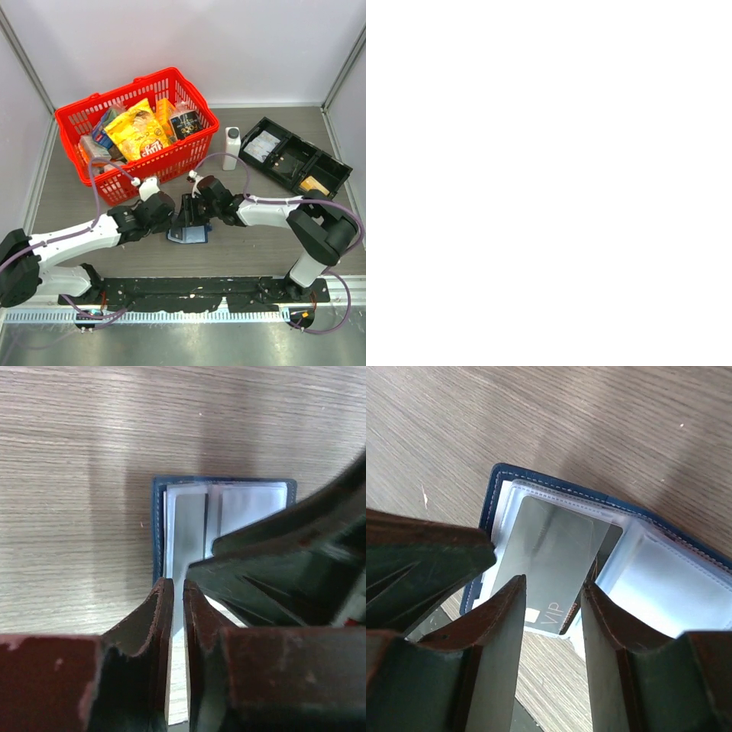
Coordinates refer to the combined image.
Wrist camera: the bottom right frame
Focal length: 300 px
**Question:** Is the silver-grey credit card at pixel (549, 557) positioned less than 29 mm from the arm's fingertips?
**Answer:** yep

